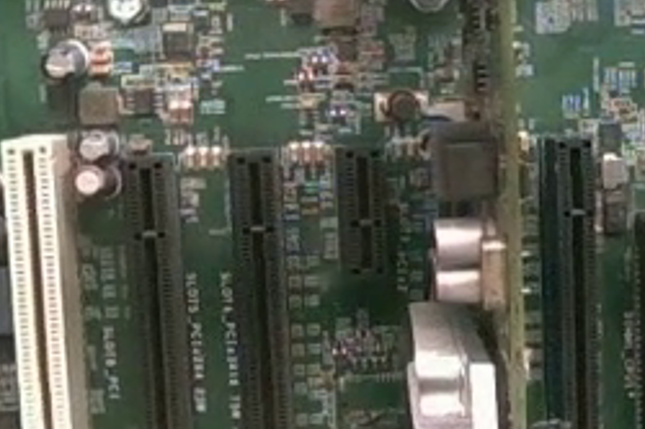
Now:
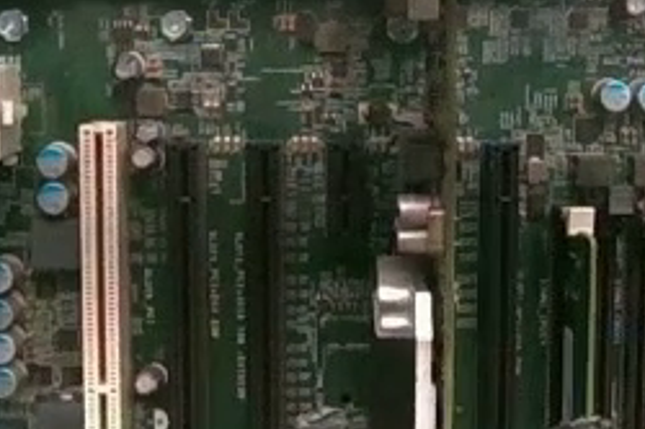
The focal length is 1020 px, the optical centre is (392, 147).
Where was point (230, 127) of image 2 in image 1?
[207, 135]
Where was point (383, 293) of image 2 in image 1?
[431, 364]
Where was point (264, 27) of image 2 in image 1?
out of view
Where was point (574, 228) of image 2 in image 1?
out of view
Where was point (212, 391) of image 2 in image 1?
out of view
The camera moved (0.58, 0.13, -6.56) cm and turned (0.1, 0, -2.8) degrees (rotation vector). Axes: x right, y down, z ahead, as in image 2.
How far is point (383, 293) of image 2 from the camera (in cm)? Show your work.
Match in image 1: (431, 364)
Lens distortion: small
Without the rotation = (431, 364) rotated by (-0.1, 0, 2.8) degrees = (420, 368)
Parallax in y = 368 - 293 = 75 px
Pixels from centre = 368 - 147 = 221 px
Depth = (focal length * move down - pixels from centre * move ahead) / parallax = (1020 * 0.13 - 221 * (-6.56)) / 75 = (132.6 - (-1449.76)) / 75 = 1582.36 / 75 = 21.1 cm
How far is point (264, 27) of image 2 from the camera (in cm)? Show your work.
Match in image 1: out of view, so can't triangulate
Estimated depth: about 26.5 cm
